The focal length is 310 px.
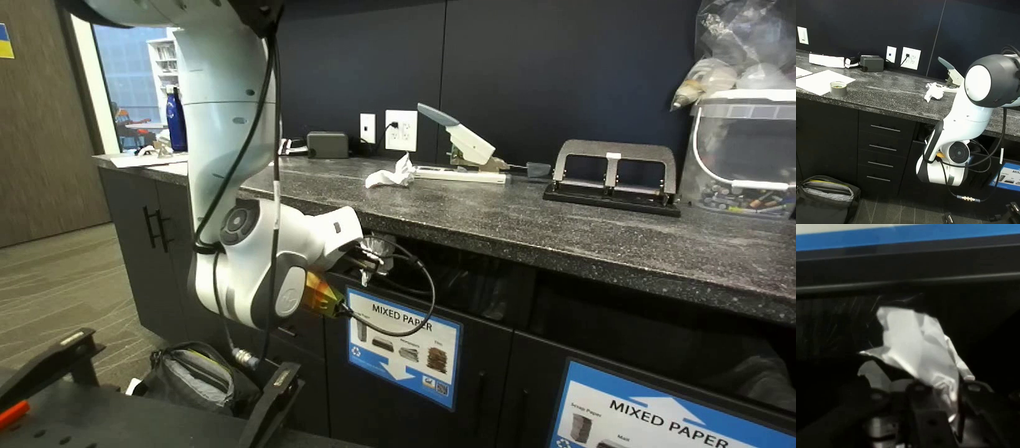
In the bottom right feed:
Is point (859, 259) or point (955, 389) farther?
point (859, 259)

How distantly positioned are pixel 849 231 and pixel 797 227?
0.033 m

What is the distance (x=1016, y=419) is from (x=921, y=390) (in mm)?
35

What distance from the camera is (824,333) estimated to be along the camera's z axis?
0.555m

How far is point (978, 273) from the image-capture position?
0.597 feet

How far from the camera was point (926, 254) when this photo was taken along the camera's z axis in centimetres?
18.3

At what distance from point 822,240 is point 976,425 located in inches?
5.43

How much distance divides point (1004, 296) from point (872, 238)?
16.7 centimetres

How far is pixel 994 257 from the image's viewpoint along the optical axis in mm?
184

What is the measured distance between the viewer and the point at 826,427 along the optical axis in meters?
0.098

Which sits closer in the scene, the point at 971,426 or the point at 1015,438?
the point at 1015,438

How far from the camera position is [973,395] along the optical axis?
4.80 inches

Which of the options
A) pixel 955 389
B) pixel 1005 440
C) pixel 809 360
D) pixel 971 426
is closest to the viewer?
pixel 1005 440

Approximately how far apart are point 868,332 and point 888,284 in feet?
1.261

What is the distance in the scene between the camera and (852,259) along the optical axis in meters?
0.181

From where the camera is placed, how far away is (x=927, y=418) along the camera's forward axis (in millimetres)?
98

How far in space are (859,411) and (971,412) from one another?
0.132ft

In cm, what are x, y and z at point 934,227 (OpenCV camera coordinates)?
(1.5, -6.5, 18.7)

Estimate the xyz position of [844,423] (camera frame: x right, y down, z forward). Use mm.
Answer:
(-21, 29, 100)

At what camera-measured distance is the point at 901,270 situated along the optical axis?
18.1 centimetres

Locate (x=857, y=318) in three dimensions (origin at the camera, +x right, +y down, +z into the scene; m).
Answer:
(-0.094, -0.032, 0.563)

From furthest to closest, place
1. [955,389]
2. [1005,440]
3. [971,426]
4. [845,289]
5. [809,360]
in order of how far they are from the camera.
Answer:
[809,360], [845,289], [955,389], [971,426], [1005,440]

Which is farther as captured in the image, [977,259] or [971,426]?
[977,259]
